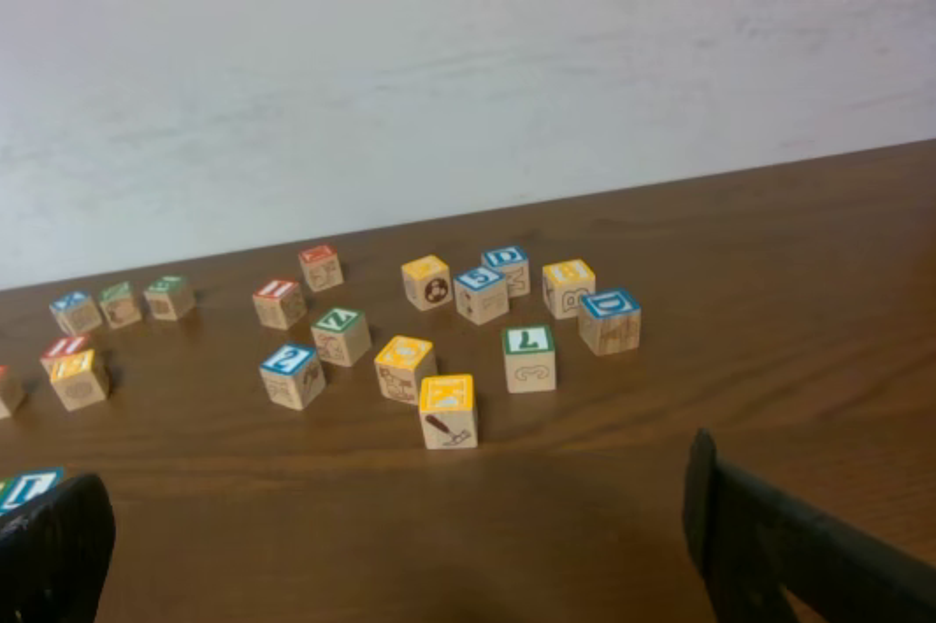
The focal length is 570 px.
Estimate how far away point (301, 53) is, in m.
0.53
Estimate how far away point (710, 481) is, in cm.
8.7
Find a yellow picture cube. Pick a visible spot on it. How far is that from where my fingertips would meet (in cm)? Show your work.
Where the fingertips would meet: at (386, 522), depth ~ 9.5 cm
Yellow picture cube: at (446, 408), depth ~ 31.8 cm
Forward = object depth - fingertip depth = 31.8 - 9.5 = 22.3 cm
Right of the fingertips ~ 3.3 cm
Down from the fingertips ~ 1.8 cm
Straight-line distance = sqrt(forward**2 + right**2 + down**2) = sqrt(22.3**2 + 3.3**2 + 1.8**2) = 22.6 cm
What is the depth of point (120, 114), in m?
0.56
